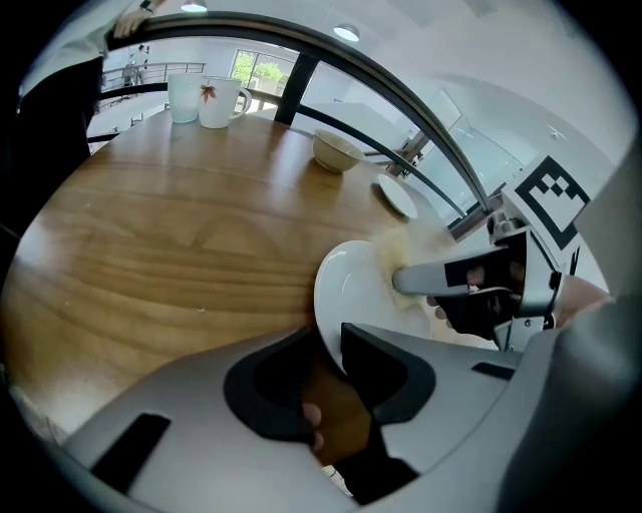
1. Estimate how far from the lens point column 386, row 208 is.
0.294 metres
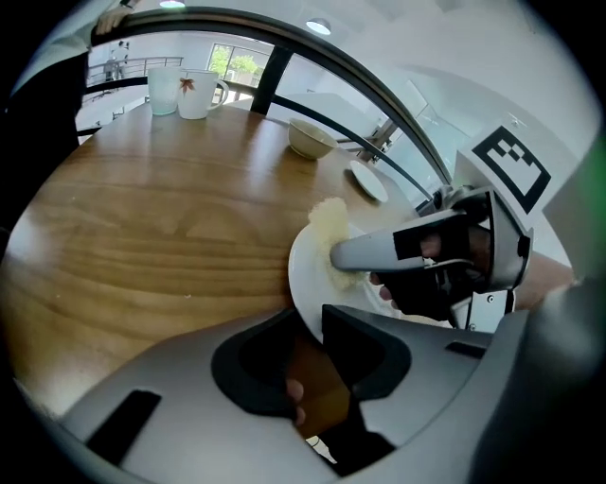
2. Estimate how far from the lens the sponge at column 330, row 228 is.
0.141 metres
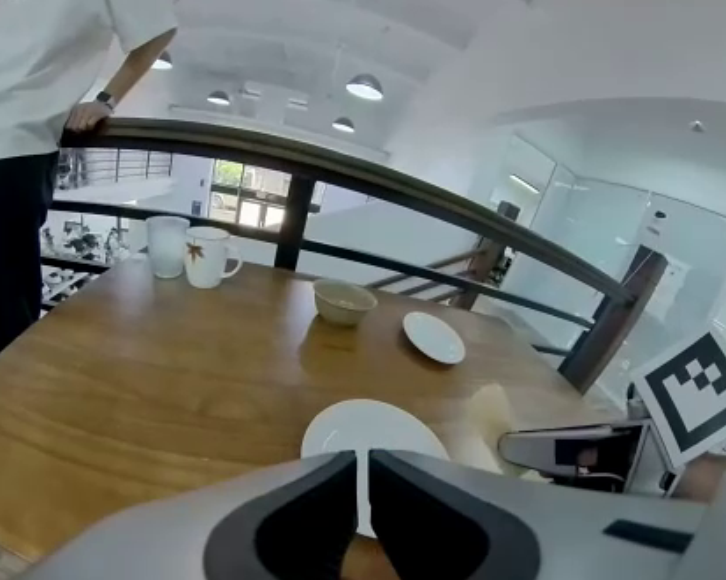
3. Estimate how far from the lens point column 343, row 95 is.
4.022 metres
